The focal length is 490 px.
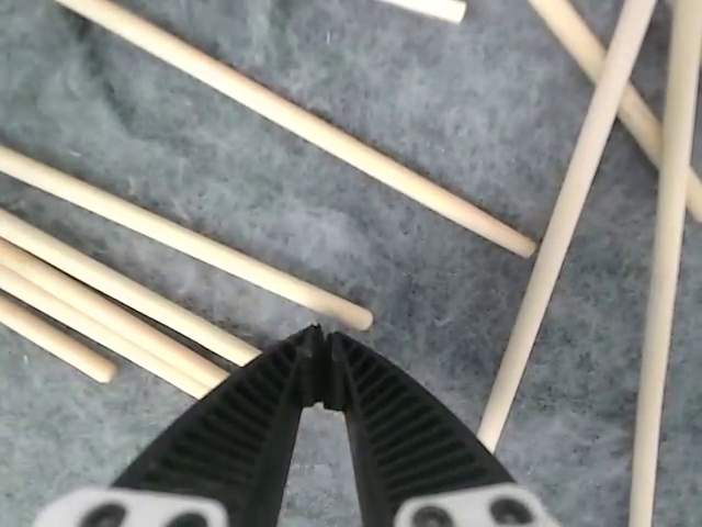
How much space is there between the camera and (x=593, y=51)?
0.389 feet

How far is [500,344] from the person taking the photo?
13.7 centimetres

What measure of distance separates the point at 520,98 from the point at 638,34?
1.15 inches

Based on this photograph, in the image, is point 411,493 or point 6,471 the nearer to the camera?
point 411,493

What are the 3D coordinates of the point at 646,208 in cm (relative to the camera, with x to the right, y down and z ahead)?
(7.4, -1.4, 12.8)

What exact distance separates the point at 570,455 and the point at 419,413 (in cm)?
7.4

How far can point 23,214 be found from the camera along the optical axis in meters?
0.13

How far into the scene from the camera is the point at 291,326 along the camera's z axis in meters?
0.14

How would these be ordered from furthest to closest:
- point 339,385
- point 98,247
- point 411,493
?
point 98,247, point 339,385, point 411,493

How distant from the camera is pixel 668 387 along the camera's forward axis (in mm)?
140

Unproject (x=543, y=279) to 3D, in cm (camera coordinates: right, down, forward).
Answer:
(4.8, 0.4, 13.1)

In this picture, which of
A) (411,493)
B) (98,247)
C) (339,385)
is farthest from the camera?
(98,247)

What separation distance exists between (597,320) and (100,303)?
0.14 m

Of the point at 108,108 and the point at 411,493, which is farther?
the point at 108,108

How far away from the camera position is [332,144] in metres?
0.12

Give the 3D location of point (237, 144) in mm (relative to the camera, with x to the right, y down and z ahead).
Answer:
(-32, -31, 127)

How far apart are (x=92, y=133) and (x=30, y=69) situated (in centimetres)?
2.0

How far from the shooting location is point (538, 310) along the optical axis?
13.3 centimetres

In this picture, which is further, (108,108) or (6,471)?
(6,471)

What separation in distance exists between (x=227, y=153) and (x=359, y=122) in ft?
0.11

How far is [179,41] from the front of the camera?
0.12 meters

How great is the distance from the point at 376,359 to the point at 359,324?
0.077 ft

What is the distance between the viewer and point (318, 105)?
0.411ft
